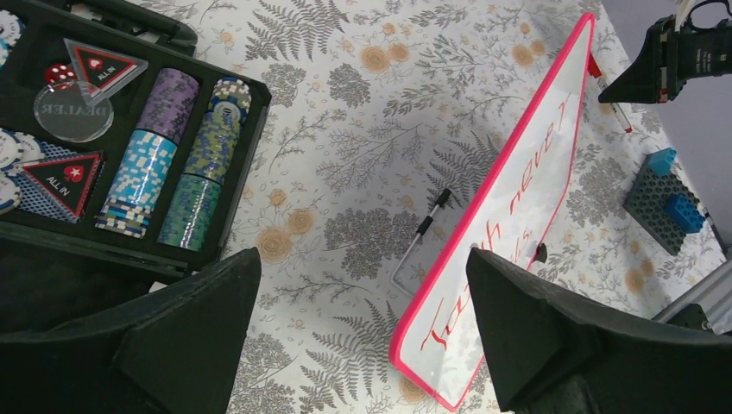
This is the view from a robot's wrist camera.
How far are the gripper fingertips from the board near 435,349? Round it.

~7 inches

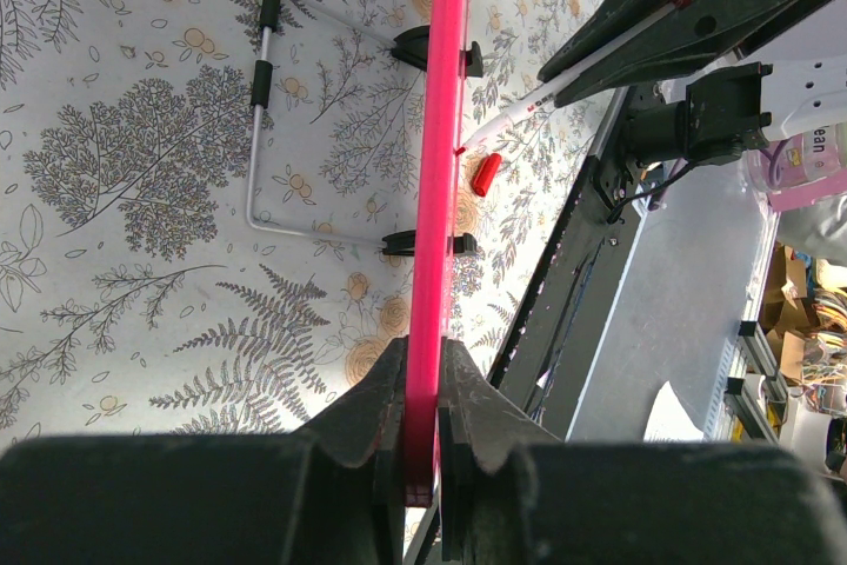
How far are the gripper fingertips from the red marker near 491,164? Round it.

~12 inches

